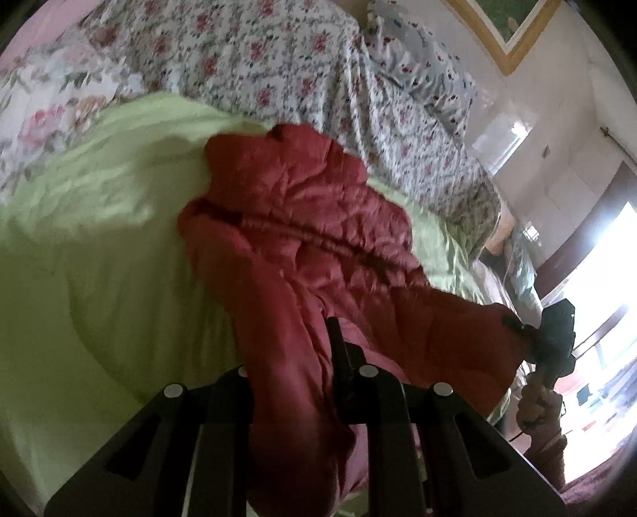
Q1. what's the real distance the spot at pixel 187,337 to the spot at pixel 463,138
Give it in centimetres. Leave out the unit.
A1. 102.8

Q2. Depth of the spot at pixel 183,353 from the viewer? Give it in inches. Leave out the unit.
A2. 8.1

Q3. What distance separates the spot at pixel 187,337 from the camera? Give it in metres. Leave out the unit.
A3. 0.219

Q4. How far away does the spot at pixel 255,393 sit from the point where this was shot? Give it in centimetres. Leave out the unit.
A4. 7.7

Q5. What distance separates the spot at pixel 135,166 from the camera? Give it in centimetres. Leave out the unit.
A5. 29.5

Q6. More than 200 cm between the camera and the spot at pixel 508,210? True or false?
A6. false

